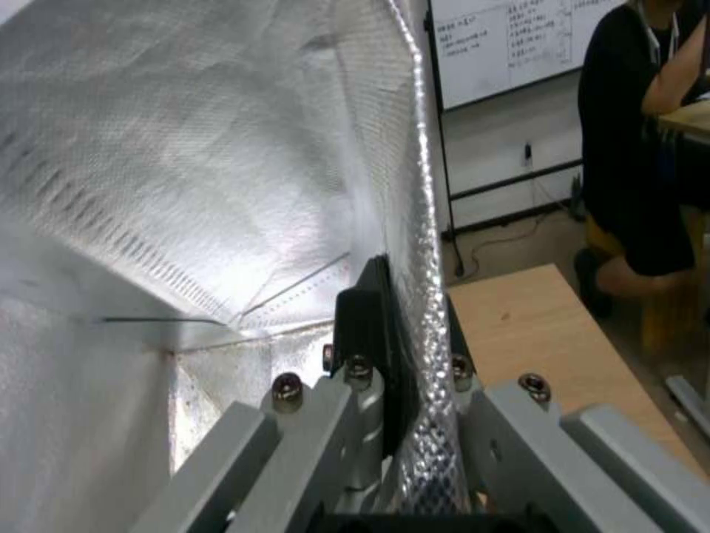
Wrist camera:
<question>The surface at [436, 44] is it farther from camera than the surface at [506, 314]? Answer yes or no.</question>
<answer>Yes.</answer>
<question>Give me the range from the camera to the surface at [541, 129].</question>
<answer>Around 2.57 m.</answer>
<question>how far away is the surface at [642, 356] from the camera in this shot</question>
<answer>Around 1.47 m.</answer>
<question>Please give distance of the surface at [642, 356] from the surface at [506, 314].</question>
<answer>Around 1.28 m.</answer>
